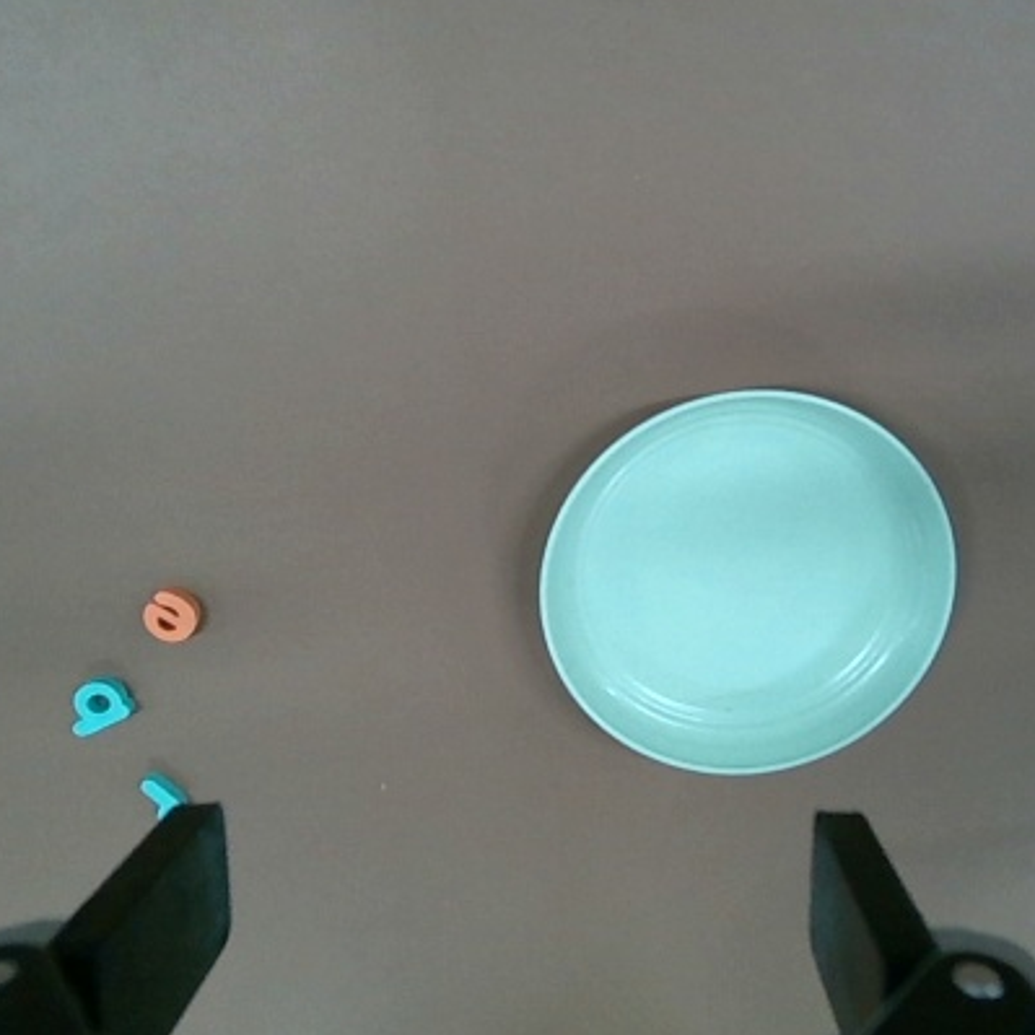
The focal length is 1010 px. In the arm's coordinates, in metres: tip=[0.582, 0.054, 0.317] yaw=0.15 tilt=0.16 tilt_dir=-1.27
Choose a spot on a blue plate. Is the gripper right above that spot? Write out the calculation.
Blue plate: pixel (753, 556)
Spot straight below the gripper: (548, 413)
Error right in the image ≈ 0.099 m
Error up in the image ≈ -0.073 m
Image right, in the arm's axes = (cos(yaw), sin(yaw)) = (cos(0.15), sin(0.15)) = (0.989, 0.149)
Image up, in the arm's axes = (-sin(yaw), cos(yaw)) = (-0.149, 0.989)
Move = error right · image right + error up · image up = 0.099 · (0.989, 0.149) + (-0.073) · (-0.149, 0.989) = (0.109, -0.057) m
Target = tip + move = (0.582, 0.054) + (0.109, -0.057) = (0.691, -0.003) m
Distance to move = √(0.109² + (-0.057)²) = 0.123 m
Lined up (within 0.02 m)? 0.123 ≥ 0.02, so no
